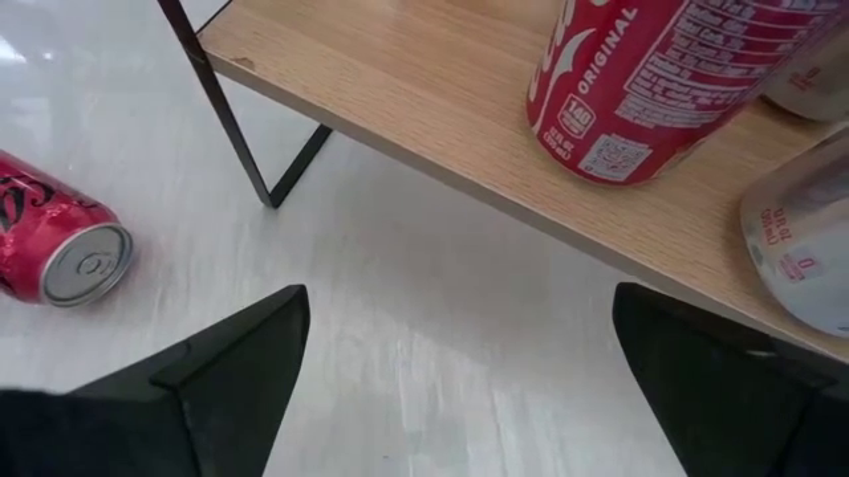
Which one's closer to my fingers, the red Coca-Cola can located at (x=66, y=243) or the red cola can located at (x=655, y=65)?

the red cola can

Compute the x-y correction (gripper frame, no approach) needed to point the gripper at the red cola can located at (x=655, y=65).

right 5.3 cm, then up 5.9 cm

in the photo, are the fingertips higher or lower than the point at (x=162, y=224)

lower

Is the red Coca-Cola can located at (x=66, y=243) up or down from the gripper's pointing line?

down

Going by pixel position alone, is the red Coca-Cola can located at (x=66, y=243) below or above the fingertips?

above

